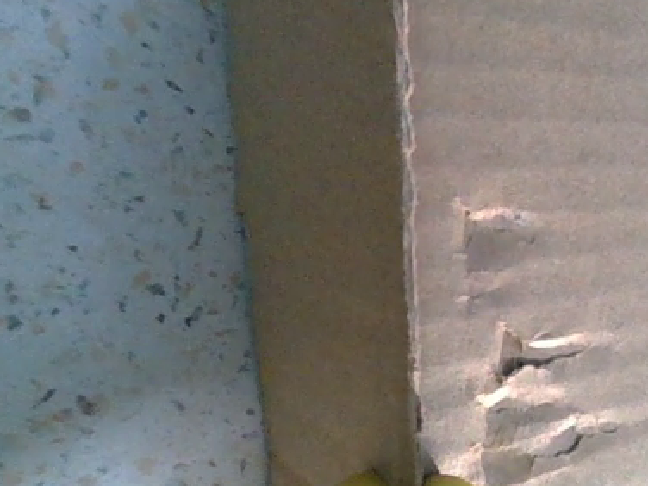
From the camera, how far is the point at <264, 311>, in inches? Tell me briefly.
The point at <264, 311> is at a depth of 4.8 in.
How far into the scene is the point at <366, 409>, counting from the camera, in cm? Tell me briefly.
Relative to the camera, the point at <366, 409> sits at a depth of 9.7 cm.
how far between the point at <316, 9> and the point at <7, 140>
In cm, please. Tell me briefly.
The 3D distance between the point at <316, 9> and the point at <7, 140> comes to 4.8 cm.
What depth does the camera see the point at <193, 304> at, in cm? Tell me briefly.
From the lens, the point at <193, 304> is about 11.9 cm away.
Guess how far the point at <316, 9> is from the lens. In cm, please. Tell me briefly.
The estimated depth of the point at <316, 9> from the camera is 9.7 cm.
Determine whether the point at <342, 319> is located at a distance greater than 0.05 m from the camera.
Yes.
